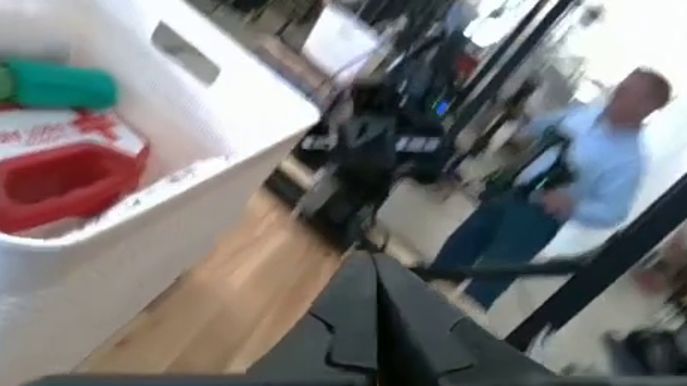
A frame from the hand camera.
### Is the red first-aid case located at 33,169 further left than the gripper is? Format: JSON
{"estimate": true}

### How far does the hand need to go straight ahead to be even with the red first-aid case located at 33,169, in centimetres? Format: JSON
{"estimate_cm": 26.0}

